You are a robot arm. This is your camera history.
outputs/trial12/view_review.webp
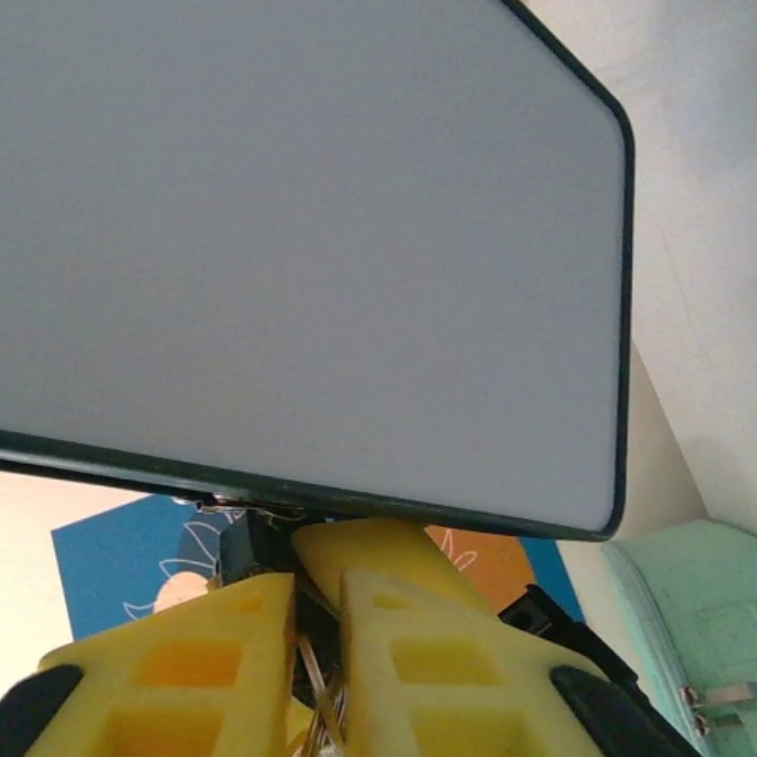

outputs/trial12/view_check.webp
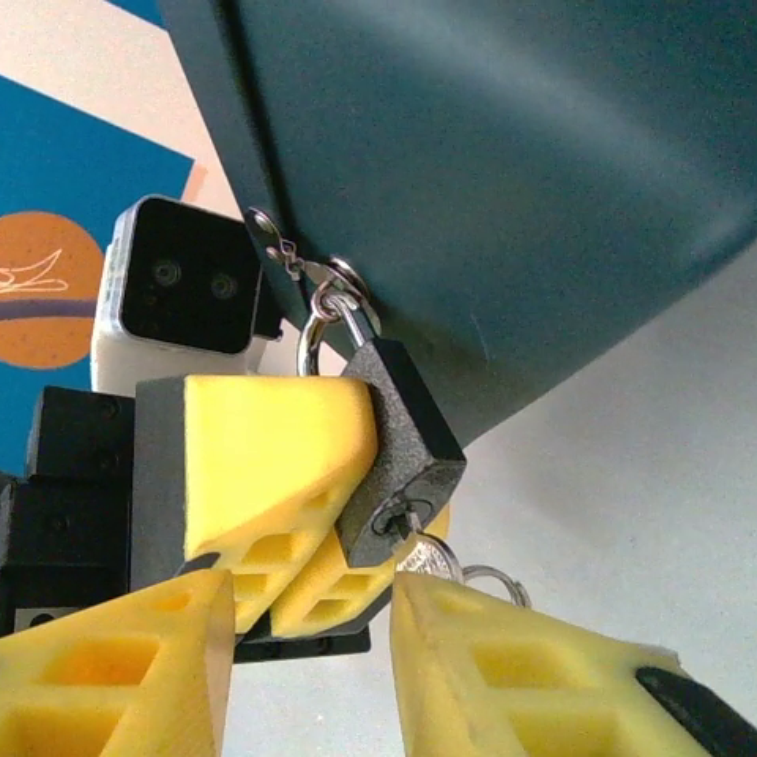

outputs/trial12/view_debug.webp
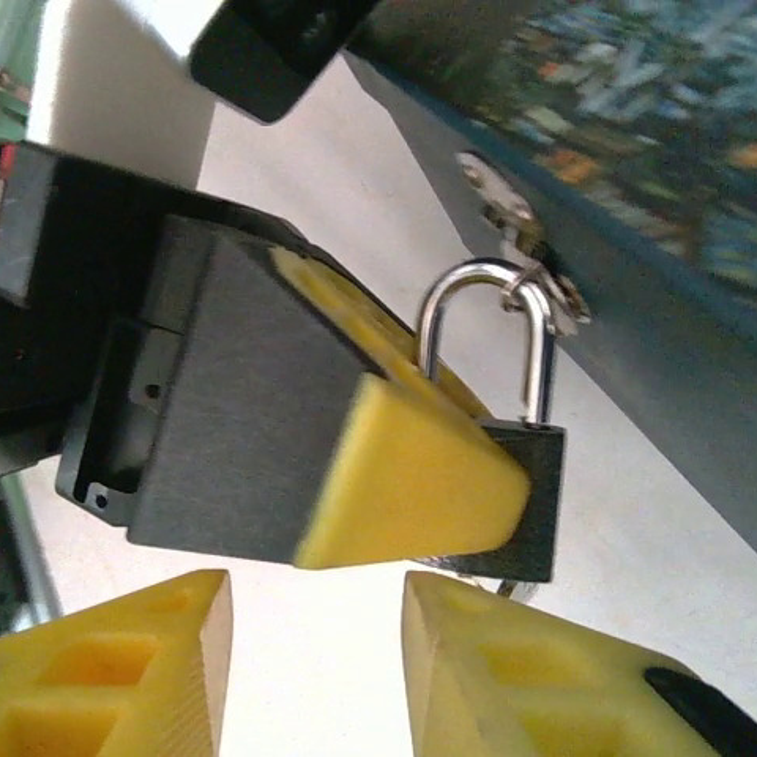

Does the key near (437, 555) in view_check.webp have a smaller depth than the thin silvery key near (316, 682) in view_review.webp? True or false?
false
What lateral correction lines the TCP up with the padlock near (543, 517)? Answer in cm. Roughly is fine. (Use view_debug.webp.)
right 4 centimeters
